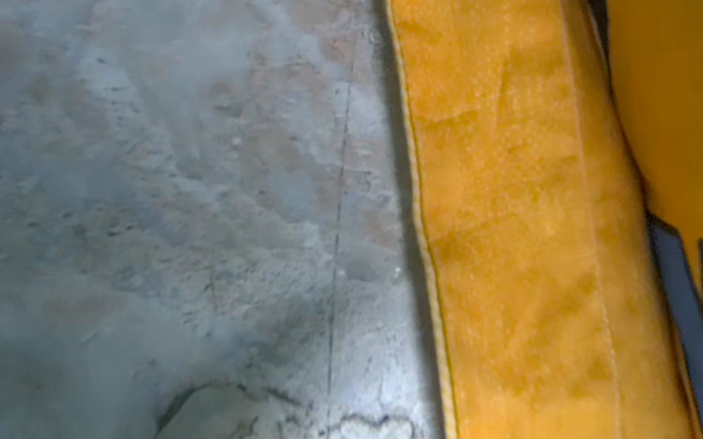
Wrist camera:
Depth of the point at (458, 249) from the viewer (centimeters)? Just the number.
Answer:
13.8
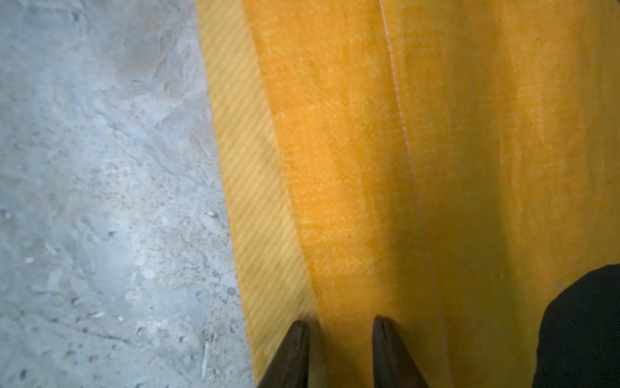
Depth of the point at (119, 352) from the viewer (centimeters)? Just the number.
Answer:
8.9
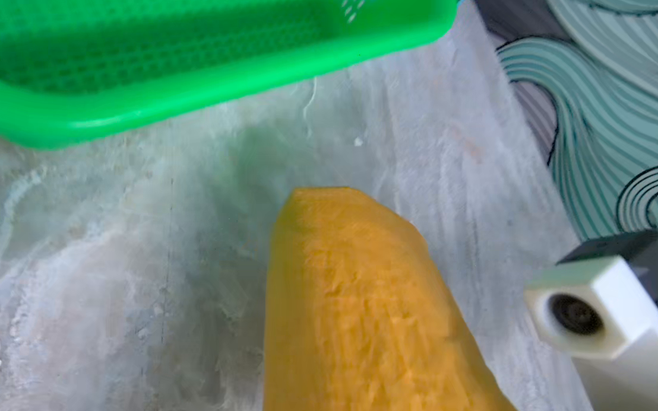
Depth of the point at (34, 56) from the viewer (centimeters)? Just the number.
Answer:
23.4
